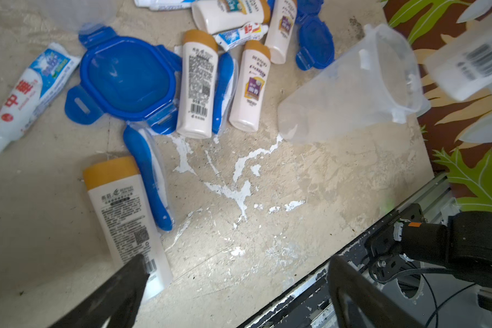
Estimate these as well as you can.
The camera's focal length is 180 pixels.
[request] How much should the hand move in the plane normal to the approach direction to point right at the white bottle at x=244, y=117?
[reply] Right: 0.010 m, up: 0.033 m
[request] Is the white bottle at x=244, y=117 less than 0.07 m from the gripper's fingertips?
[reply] No
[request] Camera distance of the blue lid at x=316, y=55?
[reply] 0.325 m
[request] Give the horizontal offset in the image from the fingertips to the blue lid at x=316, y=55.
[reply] Right: 0.140 m
